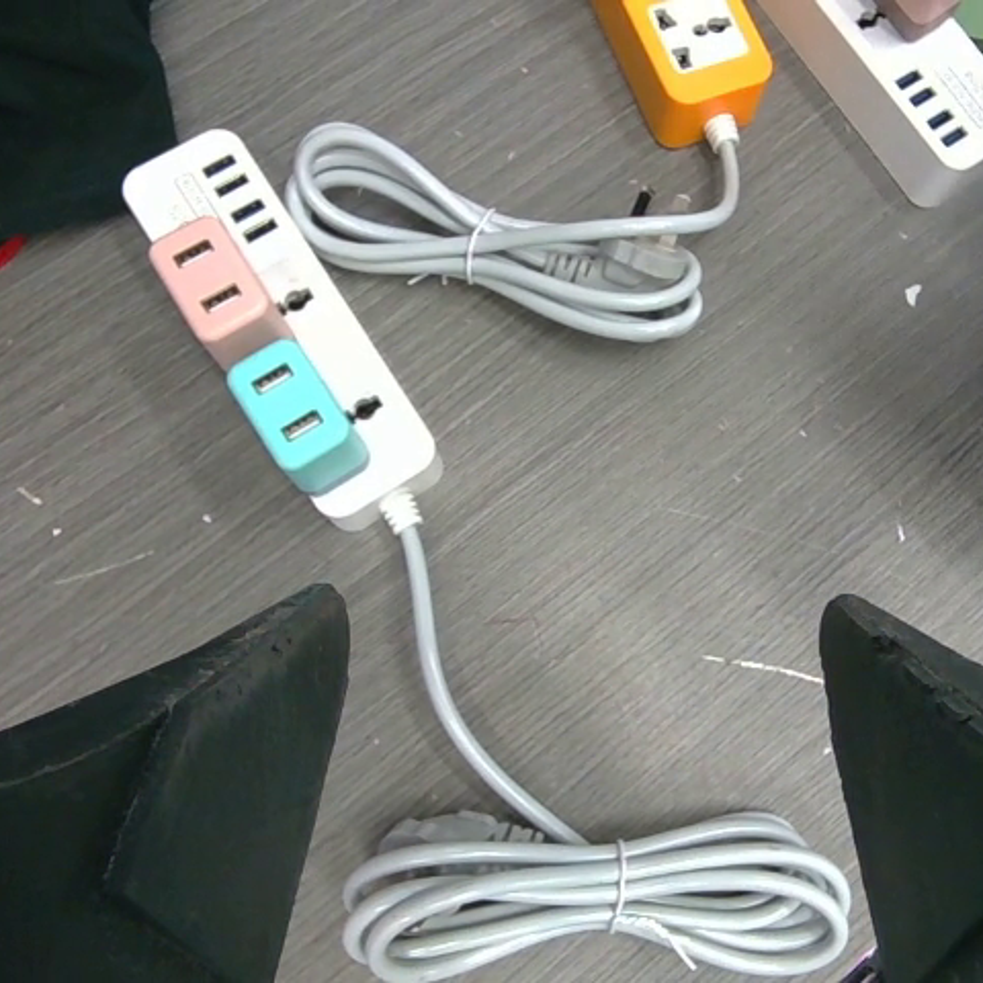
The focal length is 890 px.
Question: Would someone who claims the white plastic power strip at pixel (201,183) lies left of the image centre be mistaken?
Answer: no

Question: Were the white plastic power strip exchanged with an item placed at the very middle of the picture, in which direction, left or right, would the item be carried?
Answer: left

